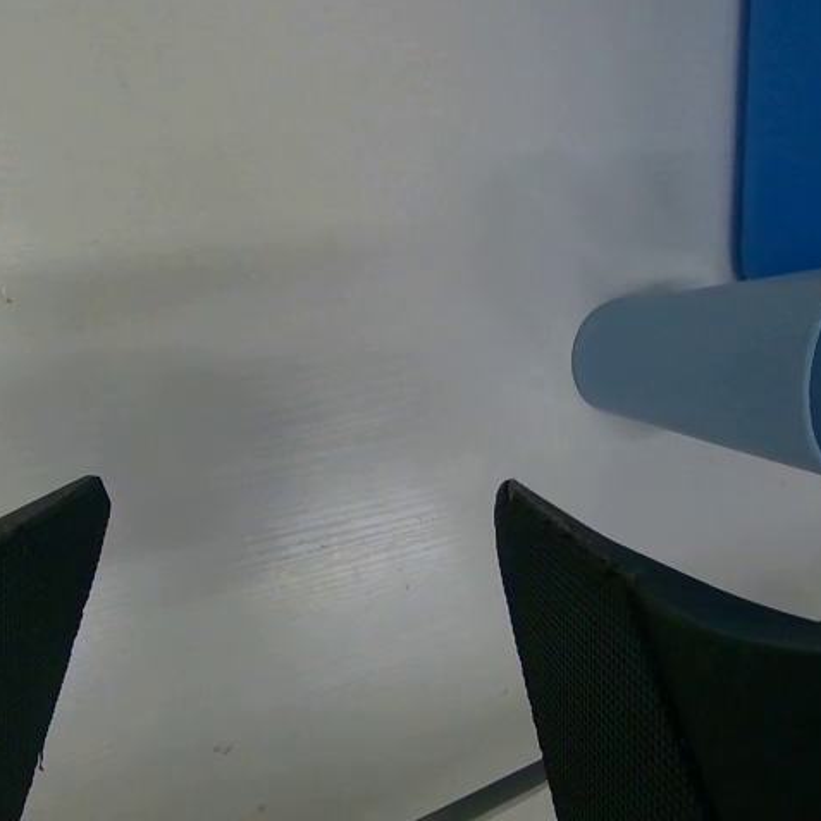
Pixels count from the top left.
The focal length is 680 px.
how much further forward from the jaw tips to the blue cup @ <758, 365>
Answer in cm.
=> Approximately 9.9 centimetres
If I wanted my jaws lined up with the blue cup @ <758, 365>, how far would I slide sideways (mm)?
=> 174 millimetres right
